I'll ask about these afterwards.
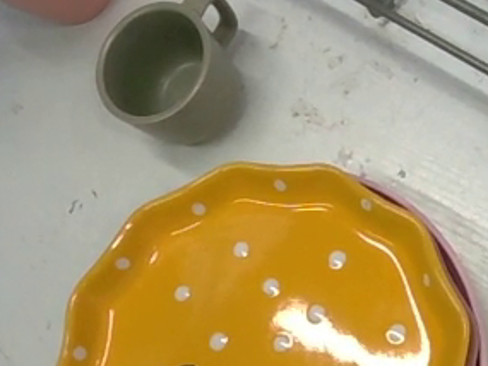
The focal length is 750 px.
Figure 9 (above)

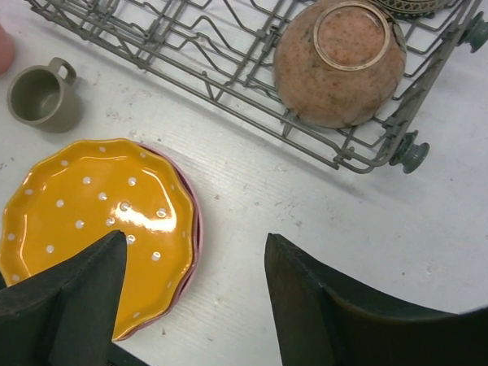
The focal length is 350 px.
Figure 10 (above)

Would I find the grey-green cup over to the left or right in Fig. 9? left
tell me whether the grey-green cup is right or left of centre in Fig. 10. left
